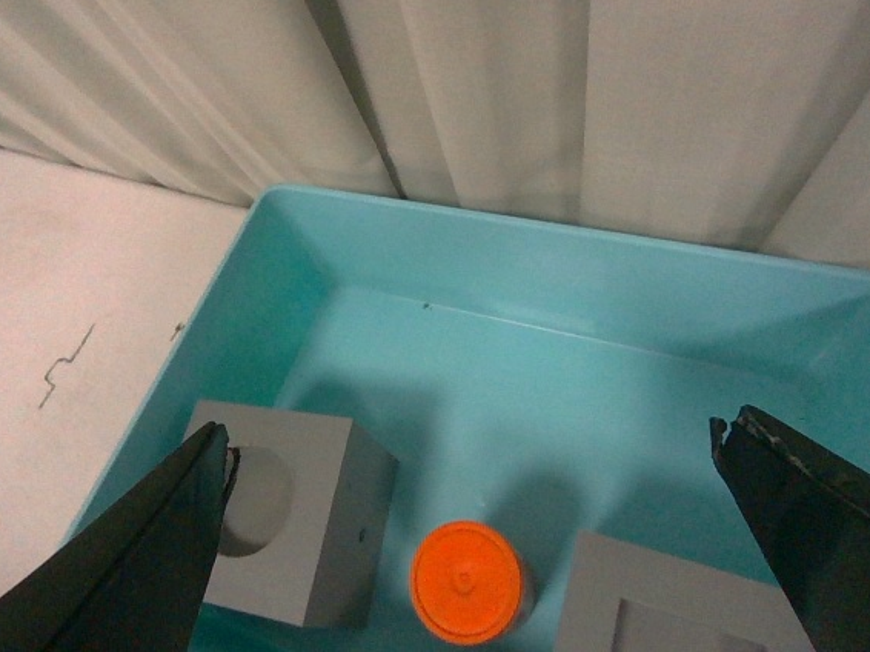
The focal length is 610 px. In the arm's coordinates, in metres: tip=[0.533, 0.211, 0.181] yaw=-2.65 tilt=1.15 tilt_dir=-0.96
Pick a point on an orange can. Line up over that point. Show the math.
Orange can: at (471, 586)
Where the gripper would land: (531, 599)
Offset right in the picture ~ -0.021 m
Offset up in the picture ~ 0.002 m
Picture right, in the arm's axes = (cos(yaw), sin(yaw)) = (cos(-2.65), sin(-2.65)) = (-0.882, -0.472)
Picture up, in the arm's axes = (-sin(yaw), cos(yaw)) = (0.472, -0.882)
Move = offset right * picture right + offset up * picture up = -0.021 * (-0.882, -0.472) + 0.002 * (0.472, -0.882) = (0.019, 0.008) m
Goal = tip + move = (0.533, 0.211) + (0.019, 0.008) = (0.552, 0.219) m
Length of the move = sqrt(0.019**2 + 0.008**2) = 0.021 m
Lined up before moving (within 0.02 m)? 0.021 >= 0.02, so no
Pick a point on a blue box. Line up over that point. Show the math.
Blue box: at (543, 368)
Where the gripper would land: (531, 599)
Offset right in the picture ~ 0.018 m
Offset up in the picture ~ 0.130 m
Picture right, in the arm's axes = (cos(yaw), sin(yaw)) = (cos(-2.65), sin(-2.65)) = (-0.882, -0.472)
Picture up, in the arm's axes = (-sin(yaw), cos(yaw)) = (0.472, -0.882)
Move = offset right * picture right + offset up * picture up = 0.018 * (-0.882, -0.472) + 0.130 * (0.472, -0.882) = (0.045, -0.123) m
Goal = tip + move = (0.533, 0.211) + (0.045, -0.123) = (0.578, 0.088) m
Length of the move = sqrt(0.045**2 + (-0.123)**2) = 0.131 m
Lined up before moving (within 0.02 m)? 0.131 >= 0.02, so no
